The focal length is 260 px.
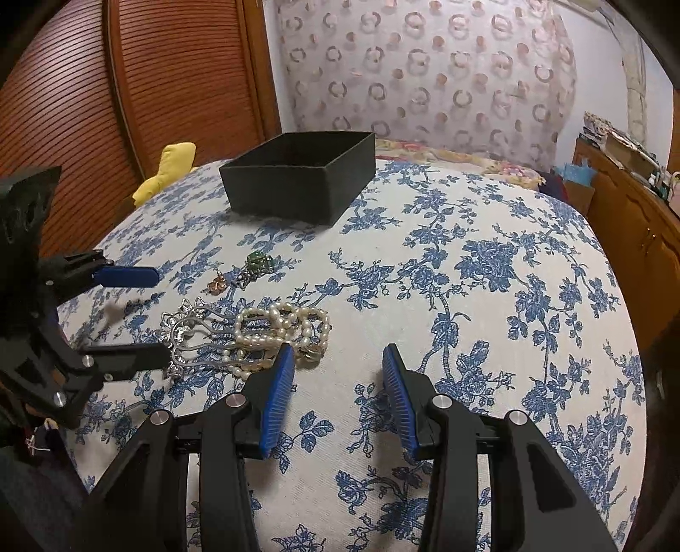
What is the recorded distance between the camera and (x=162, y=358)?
0.116m

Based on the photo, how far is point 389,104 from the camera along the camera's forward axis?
5.319 feet

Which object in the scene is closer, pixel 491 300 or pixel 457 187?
pixel 491 300

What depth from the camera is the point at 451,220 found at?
0.737ft

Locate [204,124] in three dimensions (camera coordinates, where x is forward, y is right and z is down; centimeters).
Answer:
(84.7, -57.0, -68.9)

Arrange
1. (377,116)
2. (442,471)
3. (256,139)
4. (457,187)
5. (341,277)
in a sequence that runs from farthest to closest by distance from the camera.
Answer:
(377,116) > (256,139) > (457,187) > (341,277) > (442,471)

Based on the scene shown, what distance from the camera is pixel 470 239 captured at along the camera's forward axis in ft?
0.662

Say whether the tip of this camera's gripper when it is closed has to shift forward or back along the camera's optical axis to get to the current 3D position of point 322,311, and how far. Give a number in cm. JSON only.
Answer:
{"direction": "forward", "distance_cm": 3.1}

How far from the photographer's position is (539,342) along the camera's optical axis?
12.7 centimetres

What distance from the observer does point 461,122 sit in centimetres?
149.9

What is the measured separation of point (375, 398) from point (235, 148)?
1.300 m

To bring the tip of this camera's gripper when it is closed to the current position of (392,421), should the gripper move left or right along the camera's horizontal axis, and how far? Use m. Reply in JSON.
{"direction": "right", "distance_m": 0.025}

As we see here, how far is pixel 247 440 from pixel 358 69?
2.218 meters

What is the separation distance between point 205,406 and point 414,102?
6.926ft

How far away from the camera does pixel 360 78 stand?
153.4 centimetres

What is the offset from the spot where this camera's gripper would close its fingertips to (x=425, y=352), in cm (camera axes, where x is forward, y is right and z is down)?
(0.8, 4.7, 0.0)

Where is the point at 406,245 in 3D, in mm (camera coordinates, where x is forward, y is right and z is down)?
(203, 54, -33)

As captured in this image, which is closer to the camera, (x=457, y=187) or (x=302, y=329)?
(x=302, y=329)

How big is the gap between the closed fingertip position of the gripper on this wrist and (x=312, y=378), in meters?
0.020

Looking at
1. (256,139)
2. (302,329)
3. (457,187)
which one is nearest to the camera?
(302,329)

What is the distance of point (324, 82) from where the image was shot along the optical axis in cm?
163.6

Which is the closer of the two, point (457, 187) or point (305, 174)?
point (305, 174)

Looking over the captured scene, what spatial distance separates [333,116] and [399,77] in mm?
654

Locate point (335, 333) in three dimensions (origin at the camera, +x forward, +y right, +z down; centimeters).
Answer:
(15.3, -0.2, 2.8)

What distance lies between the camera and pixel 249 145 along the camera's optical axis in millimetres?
1150

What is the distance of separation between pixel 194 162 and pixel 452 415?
1.168 metres

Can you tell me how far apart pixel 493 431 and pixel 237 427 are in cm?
8.1
